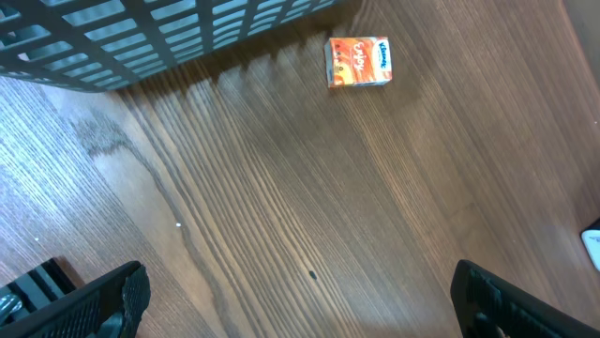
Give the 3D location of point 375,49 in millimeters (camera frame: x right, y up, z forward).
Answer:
(86, 139, 350)

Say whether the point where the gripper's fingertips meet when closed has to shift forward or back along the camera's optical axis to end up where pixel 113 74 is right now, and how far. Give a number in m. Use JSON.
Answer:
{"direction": "forward", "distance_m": 0.145}

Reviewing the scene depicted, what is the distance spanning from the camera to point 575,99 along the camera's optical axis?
1.490 feet

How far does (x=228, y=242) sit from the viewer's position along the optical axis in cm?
34.4

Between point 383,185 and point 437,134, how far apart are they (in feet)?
0.34

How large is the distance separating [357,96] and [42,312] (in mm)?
357

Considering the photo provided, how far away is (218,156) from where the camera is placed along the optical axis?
34.1 cm

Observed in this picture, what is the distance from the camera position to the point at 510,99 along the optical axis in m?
0.43

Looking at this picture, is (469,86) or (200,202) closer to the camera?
(200,202)

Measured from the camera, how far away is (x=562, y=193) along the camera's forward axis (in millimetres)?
451

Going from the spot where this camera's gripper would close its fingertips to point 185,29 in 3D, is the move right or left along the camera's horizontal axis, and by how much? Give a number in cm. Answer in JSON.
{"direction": "left", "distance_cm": 8.0}

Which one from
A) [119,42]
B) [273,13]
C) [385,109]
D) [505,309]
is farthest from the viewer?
[385,109]

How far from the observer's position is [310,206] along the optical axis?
0.36 metres

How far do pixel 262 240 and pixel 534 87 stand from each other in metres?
0.44

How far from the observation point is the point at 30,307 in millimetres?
289

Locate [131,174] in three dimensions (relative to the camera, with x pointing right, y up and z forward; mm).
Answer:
(-179, -4, 321)

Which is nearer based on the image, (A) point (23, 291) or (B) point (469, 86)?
(A) point (23, 291)

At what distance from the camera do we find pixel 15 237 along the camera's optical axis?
0.980 ft

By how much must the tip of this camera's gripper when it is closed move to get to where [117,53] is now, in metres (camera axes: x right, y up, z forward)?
(-0.121, 0.111, 0.107)

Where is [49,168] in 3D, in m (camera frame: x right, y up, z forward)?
(-0.254, 0.001, 0.304)

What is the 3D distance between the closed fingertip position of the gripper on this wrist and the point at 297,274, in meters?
0.28

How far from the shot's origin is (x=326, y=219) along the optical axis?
14.56 inches

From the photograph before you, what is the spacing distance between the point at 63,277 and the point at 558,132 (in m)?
0.66

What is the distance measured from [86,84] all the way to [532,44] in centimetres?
55.2

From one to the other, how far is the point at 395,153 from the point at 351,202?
0.280ft

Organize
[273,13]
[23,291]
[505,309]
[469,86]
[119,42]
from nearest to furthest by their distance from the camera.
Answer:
[505,309] < [119,42] < [273,13] < [23,291] < [469,86]

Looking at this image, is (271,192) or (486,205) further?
(486,205)
